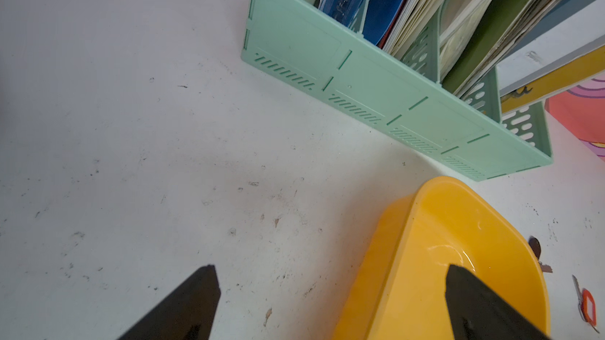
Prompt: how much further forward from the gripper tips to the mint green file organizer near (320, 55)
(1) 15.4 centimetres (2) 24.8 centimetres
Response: (1)

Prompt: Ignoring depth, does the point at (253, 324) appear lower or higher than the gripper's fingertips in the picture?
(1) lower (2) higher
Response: (1)

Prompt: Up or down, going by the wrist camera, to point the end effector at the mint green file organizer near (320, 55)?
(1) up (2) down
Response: (1)

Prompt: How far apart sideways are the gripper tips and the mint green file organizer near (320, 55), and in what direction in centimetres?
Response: Left 0.8 centimetres

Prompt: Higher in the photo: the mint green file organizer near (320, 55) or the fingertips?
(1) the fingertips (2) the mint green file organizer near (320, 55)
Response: (2)

